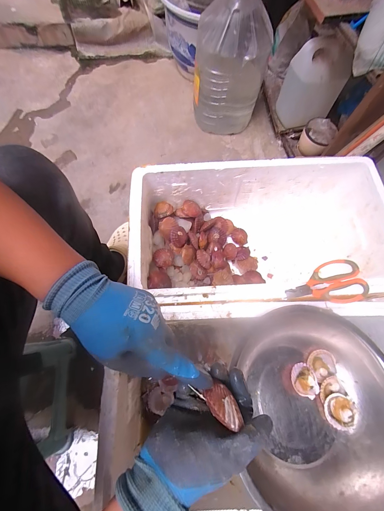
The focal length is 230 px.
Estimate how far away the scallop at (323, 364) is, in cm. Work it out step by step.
Opposite edges: (314, 350), (330, 376)
True size ≈ 7.3 cm
Apparent size = √((330 − 314)² + (376 − 350)²) = 31 px
Depth = focal length × true size / apparent size = 230 × 7.3 / 31 = 54.2 cm
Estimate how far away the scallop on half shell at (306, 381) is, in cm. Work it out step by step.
Opposite edges: (297, 363), (312, 399)
True size ≈ 9.1 cm
Apparent size = √((312 − 297)² + (399 − 363)²) = 39 px
Depth = focal length × true size / apparent size = 230 × 9.1 / 39 = 53.7 cm
